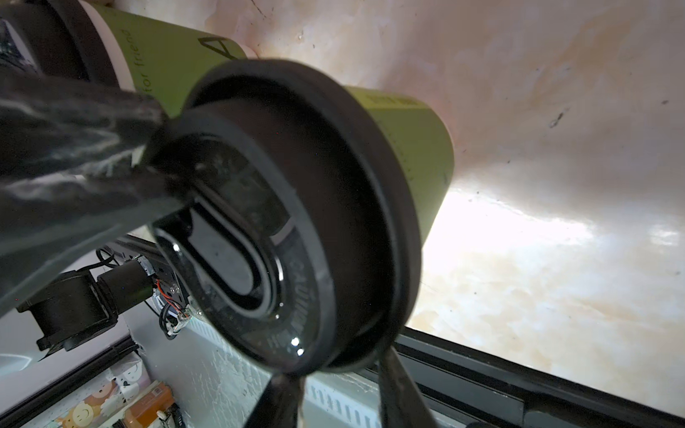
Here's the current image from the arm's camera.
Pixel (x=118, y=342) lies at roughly 0.70 m from the camera.
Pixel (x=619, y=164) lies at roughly 0.12 m from the camera.
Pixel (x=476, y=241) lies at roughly 0.16 m from the camera.
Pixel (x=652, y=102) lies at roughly 0.11 m from the camera.
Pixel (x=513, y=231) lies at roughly 0.15 m from the camera.
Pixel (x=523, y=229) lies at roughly 0.14 m from the camera.
